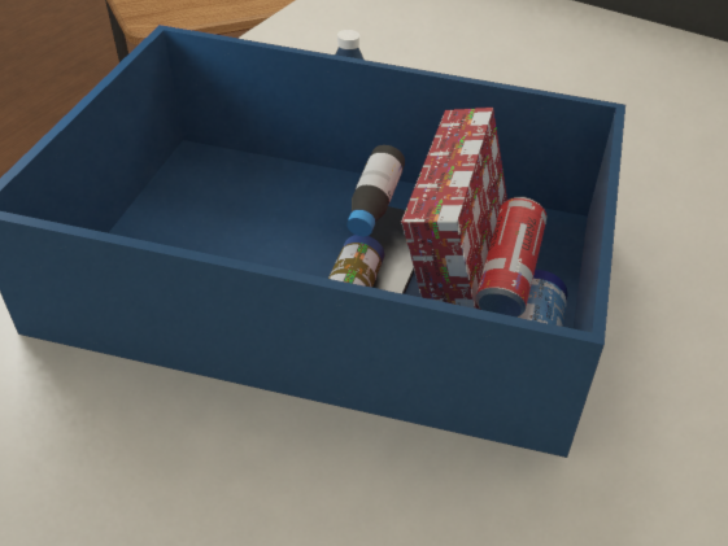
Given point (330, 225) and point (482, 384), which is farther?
point (330, 225)

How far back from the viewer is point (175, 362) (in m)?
0.86

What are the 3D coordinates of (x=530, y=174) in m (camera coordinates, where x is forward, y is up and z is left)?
(1.039, 0.129, -0.217)

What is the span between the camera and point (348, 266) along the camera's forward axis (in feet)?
2.94

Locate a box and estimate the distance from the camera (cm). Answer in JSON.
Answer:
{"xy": [456, 206], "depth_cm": 79.5}

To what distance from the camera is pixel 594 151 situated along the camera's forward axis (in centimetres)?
98.9

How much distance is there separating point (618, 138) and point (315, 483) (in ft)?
1.65

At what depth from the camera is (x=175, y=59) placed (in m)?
1.08

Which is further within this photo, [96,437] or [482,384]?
[96,437]

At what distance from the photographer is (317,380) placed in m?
0.81

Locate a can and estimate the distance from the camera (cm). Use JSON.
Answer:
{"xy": [511, 257], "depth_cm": 82.7}

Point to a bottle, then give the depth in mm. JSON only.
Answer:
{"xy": [375, 188], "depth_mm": 934}

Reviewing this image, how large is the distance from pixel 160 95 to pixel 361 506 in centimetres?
61.9

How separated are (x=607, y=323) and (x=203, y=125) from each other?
0.61m

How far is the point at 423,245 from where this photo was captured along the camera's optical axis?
809mm

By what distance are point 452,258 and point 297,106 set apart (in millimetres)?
378

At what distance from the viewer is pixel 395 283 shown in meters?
0.95

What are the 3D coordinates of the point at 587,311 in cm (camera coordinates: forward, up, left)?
(76.9, -3.8, -21.7)

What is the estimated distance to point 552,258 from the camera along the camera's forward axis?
39.17 inches

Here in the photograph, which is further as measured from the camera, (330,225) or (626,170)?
(626,170)
